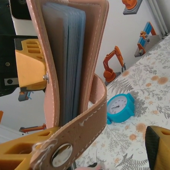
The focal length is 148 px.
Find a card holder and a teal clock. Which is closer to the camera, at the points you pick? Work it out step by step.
Card holder: pixel (45, 46), depth ~ 7.0 cm
Teal clock: pixel (119, 108), depth ~ 54.0 cm
Comparison: 7.0 < 54.0
Answer: card holder
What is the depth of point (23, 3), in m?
0.163
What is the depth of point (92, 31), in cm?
7.5
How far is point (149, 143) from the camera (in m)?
0.088
